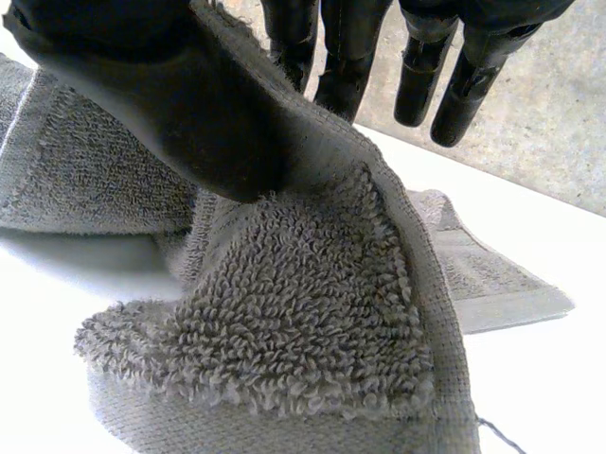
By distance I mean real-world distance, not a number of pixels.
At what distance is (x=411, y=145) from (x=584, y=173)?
0.848 feet

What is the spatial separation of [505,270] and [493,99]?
1.391 feet

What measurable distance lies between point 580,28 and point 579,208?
0.252m

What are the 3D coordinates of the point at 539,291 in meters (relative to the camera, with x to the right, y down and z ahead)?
(0.156, 0.044, 0.241)

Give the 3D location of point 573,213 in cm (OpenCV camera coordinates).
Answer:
(39.7, -1.5, 53.6)

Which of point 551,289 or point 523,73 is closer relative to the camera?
point 551,289

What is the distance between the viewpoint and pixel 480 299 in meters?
0.224

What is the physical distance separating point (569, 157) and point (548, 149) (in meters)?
0.030

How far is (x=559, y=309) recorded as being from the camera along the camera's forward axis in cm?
23.1

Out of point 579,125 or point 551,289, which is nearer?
point 551,289

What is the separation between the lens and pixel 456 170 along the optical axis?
592 millimetres

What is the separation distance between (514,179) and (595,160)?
4.10 inches

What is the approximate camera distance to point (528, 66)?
54.3 cm

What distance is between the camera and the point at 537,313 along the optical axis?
0.223 m

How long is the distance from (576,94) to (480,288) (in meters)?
0.462

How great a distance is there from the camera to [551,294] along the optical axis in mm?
242

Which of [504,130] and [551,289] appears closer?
[551,289]

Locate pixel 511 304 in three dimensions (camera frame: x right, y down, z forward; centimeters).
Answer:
(12.9, 4.9, 22.6)

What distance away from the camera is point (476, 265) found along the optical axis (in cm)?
25.9

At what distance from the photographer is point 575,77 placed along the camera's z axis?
0.519m

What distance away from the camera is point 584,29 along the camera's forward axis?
0.500m
